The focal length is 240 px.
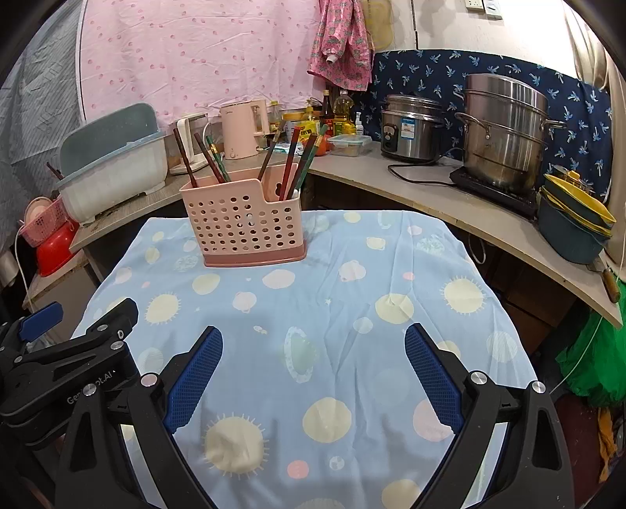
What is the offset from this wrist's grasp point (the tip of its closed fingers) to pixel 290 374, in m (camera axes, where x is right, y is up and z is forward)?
(-0.027, -0.081, 0.109)

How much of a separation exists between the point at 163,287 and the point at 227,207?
0.595 feet

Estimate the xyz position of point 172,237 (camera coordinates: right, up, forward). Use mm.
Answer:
(-315, 58, 469)

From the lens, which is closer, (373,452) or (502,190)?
(373,452)

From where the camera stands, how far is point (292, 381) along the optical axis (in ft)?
0.760

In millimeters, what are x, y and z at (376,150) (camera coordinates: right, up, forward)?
(279, 512, 991)

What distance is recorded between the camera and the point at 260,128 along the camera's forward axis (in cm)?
83.8

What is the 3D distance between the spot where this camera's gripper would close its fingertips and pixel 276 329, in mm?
172

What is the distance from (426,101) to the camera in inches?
25.43

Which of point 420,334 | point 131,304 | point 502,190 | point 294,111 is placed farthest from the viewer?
point 294,111

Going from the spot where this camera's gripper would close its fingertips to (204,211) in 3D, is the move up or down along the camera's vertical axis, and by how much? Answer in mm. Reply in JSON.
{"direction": "up", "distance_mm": 117}

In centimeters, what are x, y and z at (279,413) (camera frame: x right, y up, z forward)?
(-3.4, -14.6, 20.3)

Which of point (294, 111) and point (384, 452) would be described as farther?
point (294, 111)

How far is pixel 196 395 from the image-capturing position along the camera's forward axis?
7.9 centimetres

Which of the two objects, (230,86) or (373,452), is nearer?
(373,452)

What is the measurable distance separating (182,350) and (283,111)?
118.8 centimetres

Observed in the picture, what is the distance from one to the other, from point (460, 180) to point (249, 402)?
2.319ft

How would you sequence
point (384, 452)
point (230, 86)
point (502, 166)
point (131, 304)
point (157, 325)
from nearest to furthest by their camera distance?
point (131, 304)
point (384, 452)
point (157, 325)
point (502, 166)
point (230, 86)

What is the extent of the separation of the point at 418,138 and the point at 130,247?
948mm

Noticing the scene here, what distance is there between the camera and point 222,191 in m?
0.319

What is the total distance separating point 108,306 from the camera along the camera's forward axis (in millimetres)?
315

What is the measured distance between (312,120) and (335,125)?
0.414 feet

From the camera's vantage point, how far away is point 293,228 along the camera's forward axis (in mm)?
370

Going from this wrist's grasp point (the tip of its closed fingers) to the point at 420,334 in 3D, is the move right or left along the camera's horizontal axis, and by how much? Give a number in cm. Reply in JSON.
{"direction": "right", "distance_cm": 4.6}

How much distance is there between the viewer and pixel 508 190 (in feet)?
1.607

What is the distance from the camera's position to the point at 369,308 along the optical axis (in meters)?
0.302

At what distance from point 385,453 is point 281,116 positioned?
126.6 centimetres
